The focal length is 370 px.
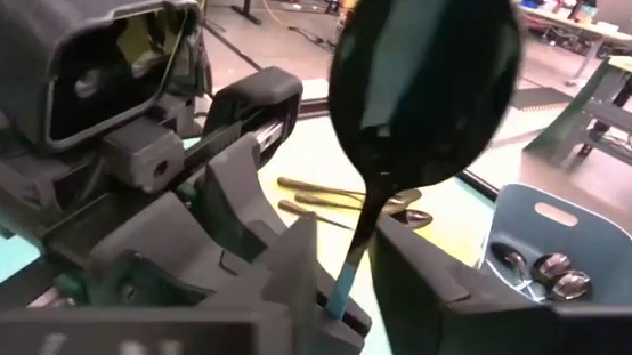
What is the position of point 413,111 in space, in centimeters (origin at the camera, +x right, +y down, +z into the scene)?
(2.0, -1.4, 7.7)

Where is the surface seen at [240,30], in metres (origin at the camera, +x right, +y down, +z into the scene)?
(-0.780, -1.516, 3.769)

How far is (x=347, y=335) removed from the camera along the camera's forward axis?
0.114 meters

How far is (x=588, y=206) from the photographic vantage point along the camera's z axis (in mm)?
2370

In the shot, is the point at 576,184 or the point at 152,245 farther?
the point at 576,184

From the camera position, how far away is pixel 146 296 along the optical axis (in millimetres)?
107

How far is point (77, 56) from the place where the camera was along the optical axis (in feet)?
0.277

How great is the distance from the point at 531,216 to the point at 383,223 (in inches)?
17.48

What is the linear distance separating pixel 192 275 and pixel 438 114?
0.079 m

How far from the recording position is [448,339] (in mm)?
63

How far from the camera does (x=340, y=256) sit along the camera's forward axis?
402mm

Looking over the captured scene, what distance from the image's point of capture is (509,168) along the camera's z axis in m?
2.571

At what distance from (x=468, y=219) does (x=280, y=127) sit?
0.402 metres

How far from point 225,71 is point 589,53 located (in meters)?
5.029

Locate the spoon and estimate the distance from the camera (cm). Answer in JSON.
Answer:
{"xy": [422, 73], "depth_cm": 7.2}

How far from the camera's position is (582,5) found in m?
4.682

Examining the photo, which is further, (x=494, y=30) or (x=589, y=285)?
(x=589, y=285)

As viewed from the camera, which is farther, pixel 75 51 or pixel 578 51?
pixel 578 51
